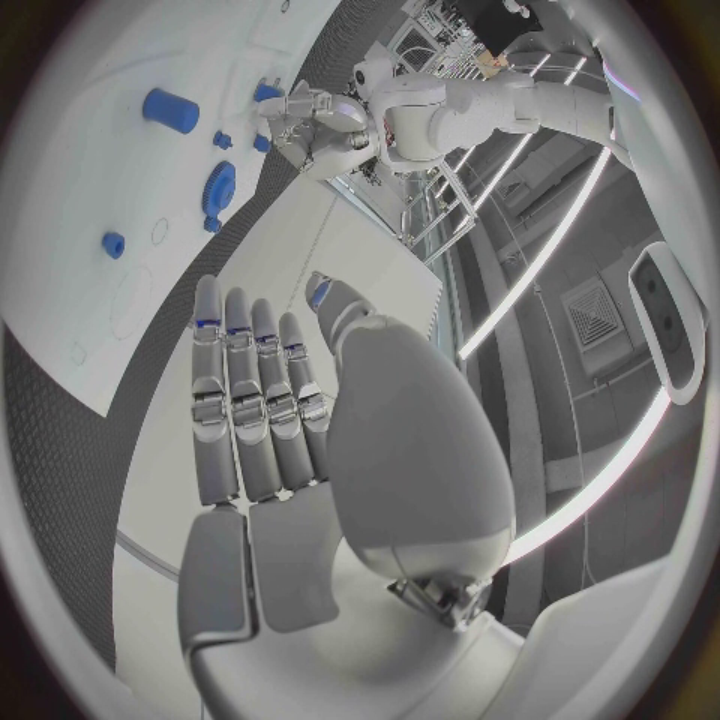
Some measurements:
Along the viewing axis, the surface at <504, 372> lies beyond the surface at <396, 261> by 0.7 m.
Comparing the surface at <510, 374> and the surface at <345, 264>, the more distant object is the surface at <510, 374>.
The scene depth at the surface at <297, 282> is 1.2 m.
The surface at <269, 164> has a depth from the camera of 0.3 m.
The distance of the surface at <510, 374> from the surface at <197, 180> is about 2.8 m.
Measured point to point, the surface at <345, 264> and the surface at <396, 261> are 0.4 m apart.
